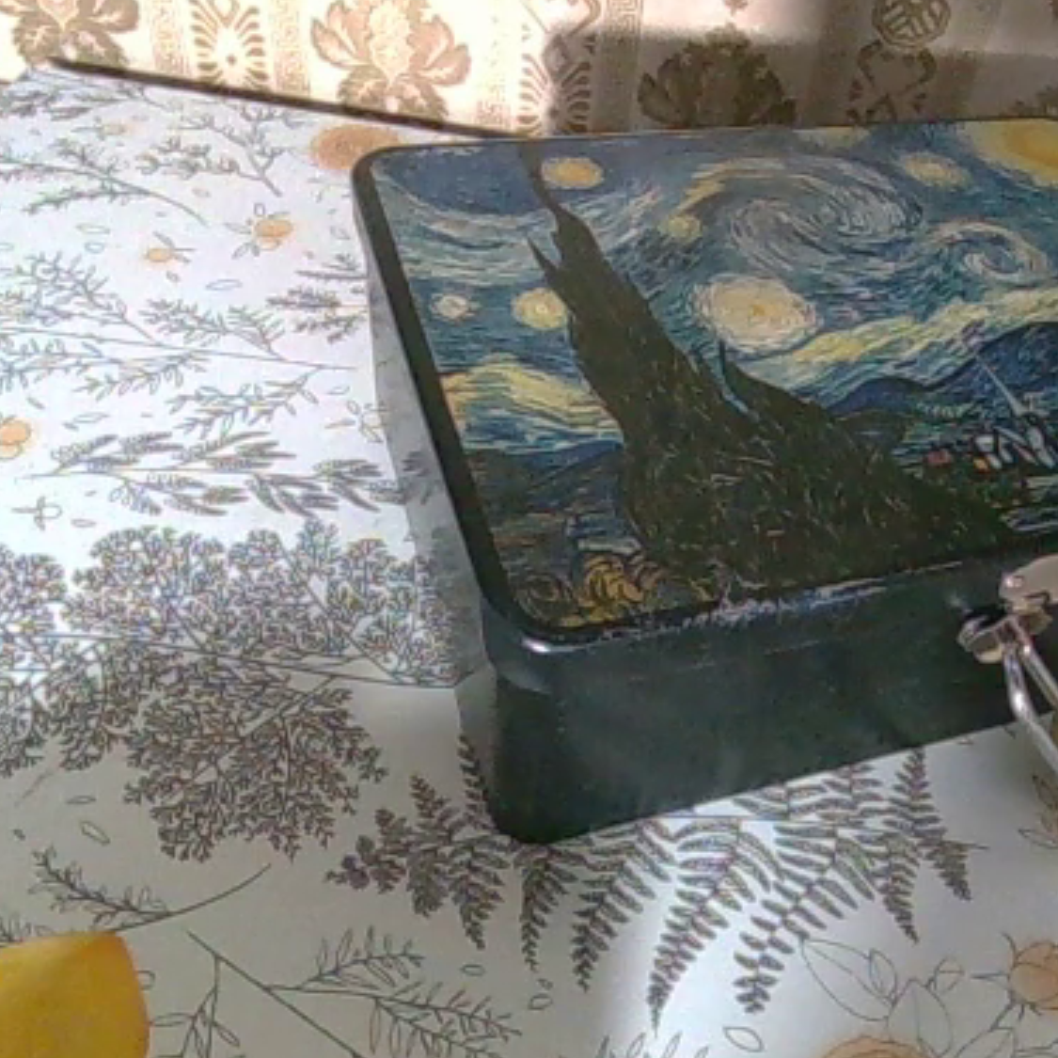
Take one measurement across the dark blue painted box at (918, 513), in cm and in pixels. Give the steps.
Physical span: about 18.7 cm
Endpoints: (819, 131), (974, 726)
Span in the image = sqrt((974 - 819)^2 + (726 - 131)^2) = 615 px
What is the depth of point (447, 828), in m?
0.271
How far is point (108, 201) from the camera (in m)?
0.414
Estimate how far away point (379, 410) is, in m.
0.359
